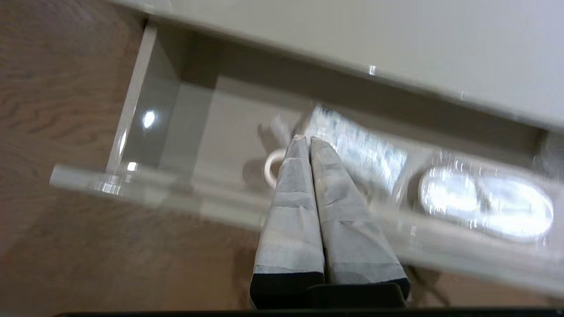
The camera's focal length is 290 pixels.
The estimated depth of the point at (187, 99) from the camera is 0.53 meters.
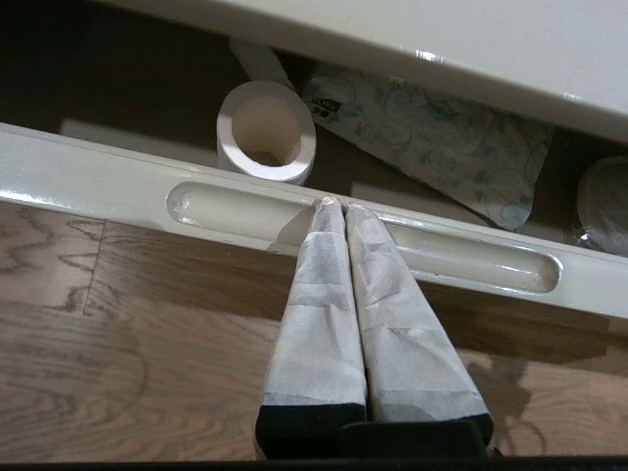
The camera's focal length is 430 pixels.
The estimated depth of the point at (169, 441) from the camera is 0.66 meters.
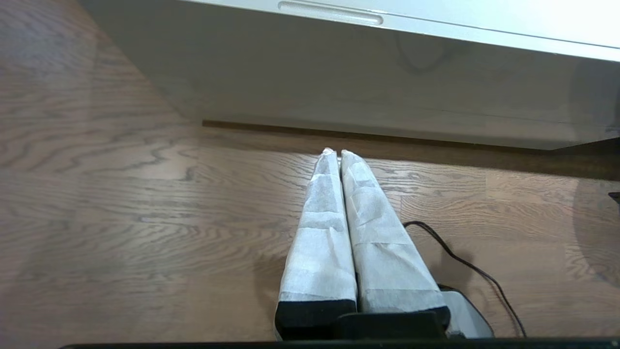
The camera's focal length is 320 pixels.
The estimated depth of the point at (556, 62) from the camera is 0.43 meters.
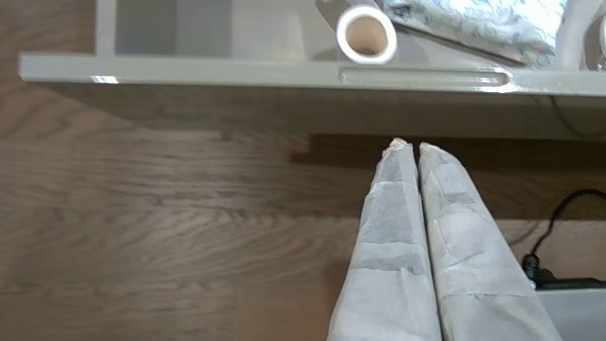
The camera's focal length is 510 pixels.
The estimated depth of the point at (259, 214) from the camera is 0.97 meters.
